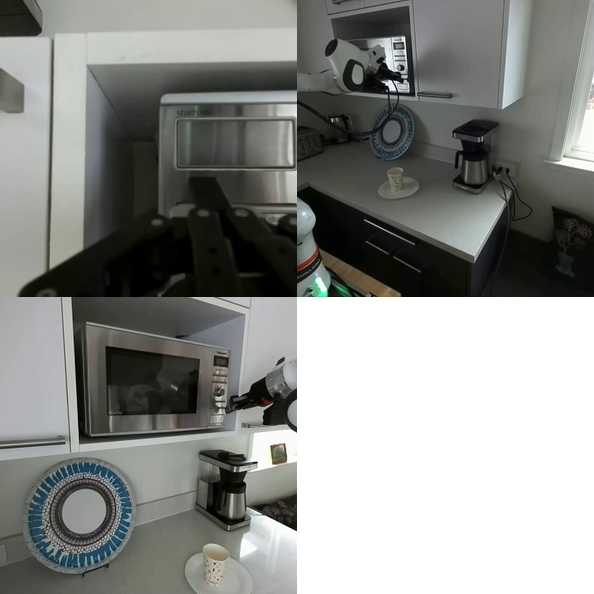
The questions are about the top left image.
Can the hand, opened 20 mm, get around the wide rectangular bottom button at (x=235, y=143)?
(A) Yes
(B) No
(B) No
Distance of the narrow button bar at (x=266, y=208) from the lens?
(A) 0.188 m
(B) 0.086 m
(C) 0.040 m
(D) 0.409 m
(A) 0.188 m
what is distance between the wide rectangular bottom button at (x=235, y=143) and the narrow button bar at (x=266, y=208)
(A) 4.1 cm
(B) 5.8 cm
(A) 4.1 cm
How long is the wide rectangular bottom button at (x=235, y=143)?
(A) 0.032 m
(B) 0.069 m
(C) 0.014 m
(B) 0.069 m
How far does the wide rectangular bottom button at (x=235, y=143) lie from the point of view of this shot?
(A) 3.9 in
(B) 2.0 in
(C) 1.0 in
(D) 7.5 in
(D) 7.5 in
